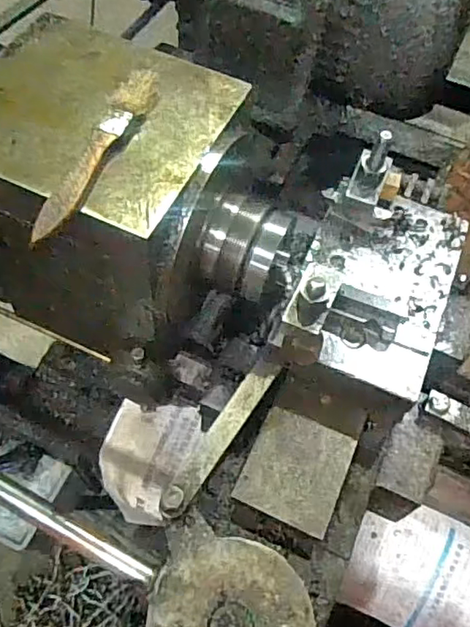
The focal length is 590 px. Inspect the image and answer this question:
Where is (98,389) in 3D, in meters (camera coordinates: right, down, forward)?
(-0.145, 0.081, 0.618)

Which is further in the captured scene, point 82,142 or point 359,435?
point 359,435

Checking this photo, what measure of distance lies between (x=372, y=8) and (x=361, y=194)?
0.232 meters

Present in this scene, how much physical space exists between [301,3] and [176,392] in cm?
36.9

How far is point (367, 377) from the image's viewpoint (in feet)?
1.365

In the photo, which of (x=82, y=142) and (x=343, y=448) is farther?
(x=343, y=448)

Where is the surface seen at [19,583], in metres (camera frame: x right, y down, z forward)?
(-0.426, 0.533, 1.158)

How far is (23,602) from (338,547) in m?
0.959

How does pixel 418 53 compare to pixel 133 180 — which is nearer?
pixel 133 180

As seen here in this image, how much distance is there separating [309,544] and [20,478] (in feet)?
1.096

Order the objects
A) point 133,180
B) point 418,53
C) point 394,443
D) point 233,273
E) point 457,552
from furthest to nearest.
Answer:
point 418,53
point 457,552
point 394,443
point 233,273
point 133,180

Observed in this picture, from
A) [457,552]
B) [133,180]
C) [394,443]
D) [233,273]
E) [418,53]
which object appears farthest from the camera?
[418,53]

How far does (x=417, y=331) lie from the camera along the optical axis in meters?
0.430

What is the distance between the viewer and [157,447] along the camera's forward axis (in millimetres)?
569

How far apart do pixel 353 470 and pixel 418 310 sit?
0.422ft

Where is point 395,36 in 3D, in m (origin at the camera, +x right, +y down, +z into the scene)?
(0.156, -0.271, 0.569)

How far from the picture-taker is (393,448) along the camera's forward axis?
0.449 meters

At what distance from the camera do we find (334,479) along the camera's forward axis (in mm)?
413

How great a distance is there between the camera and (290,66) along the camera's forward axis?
57.5 centimetres

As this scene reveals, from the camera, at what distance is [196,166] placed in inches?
14.60

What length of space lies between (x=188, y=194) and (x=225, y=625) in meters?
0.264

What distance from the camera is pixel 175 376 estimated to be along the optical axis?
1.602 feet

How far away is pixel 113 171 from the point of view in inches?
14.25
